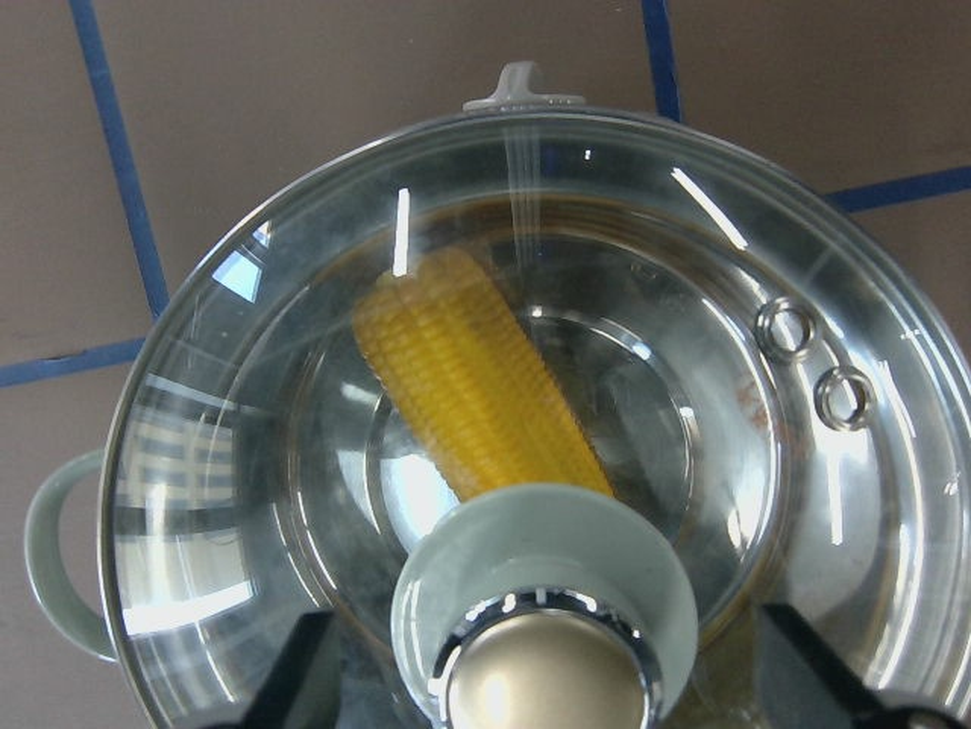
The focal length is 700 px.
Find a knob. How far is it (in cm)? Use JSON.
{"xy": [545, 685], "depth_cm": 13.5}
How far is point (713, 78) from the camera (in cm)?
29.6
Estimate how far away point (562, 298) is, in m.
0.265
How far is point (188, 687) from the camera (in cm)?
21.1
